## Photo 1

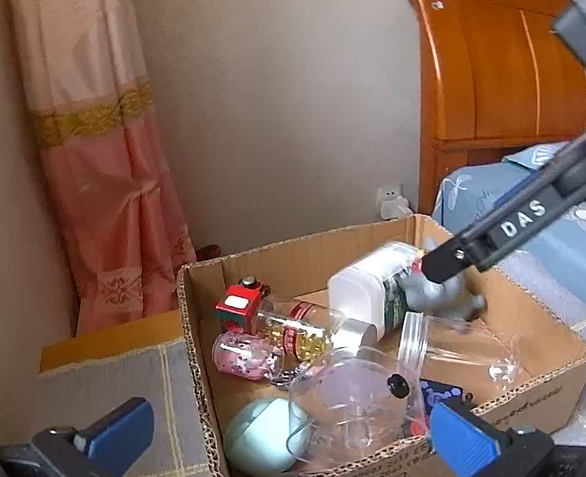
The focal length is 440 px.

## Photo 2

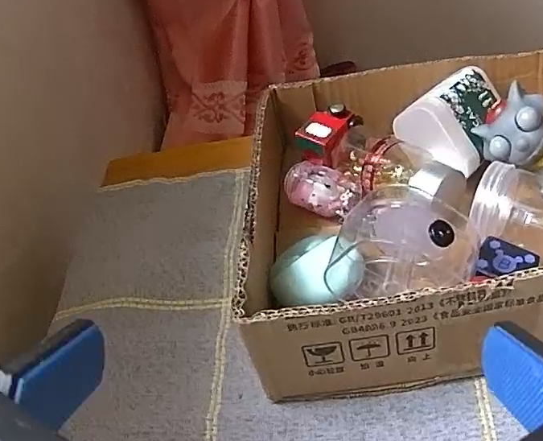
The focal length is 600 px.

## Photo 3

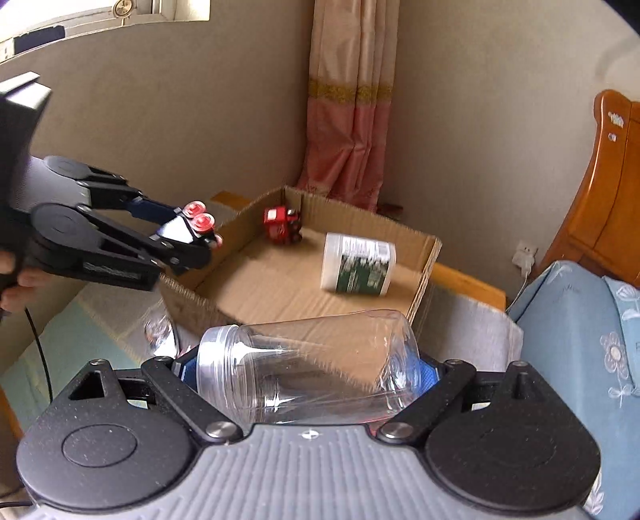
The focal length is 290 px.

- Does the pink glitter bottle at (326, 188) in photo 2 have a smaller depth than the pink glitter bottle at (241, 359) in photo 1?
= no
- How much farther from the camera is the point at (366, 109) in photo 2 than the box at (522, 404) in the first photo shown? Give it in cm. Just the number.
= 26.9
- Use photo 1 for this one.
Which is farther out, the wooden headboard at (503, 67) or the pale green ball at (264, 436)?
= wooden headboard
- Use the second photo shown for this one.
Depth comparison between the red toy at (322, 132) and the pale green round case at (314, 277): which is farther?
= red toy
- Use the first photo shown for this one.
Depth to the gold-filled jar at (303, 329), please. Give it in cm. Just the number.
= 32.7
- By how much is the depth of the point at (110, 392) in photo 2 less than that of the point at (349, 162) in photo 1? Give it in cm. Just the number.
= 86.7
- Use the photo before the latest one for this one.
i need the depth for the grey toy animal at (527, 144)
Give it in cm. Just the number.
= 36.8
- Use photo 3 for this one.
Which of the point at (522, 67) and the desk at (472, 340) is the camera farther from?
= point at (522, 67)
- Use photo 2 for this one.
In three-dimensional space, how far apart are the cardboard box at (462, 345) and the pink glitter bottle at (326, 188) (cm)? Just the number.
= 15.5
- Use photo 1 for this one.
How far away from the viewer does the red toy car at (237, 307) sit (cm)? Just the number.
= 33.7
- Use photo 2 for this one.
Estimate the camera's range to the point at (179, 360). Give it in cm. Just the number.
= 37.1
